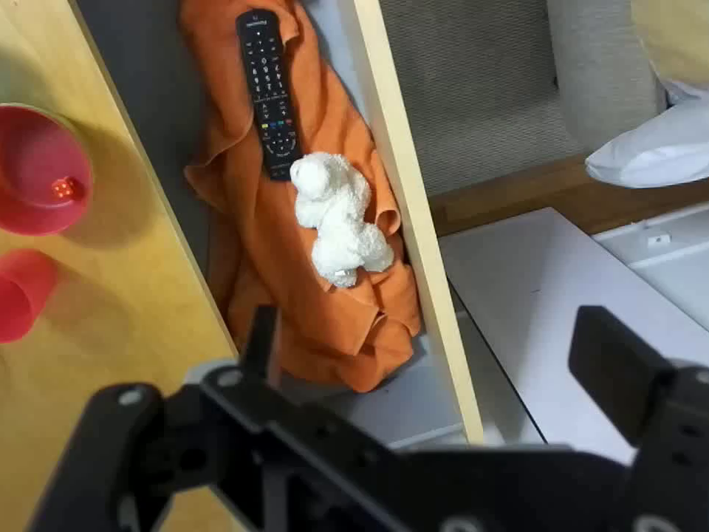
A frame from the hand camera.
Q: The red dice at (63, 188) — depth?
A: 0.504 m
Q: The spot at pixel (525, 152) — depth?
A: 1.372 m
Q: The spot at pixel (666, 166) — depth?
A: 0.877 m
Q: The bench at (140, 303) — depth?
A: 0.586 m
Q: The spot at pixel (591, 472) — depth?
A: 0.093 m
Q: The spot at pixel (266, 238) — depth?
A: 0.776 m
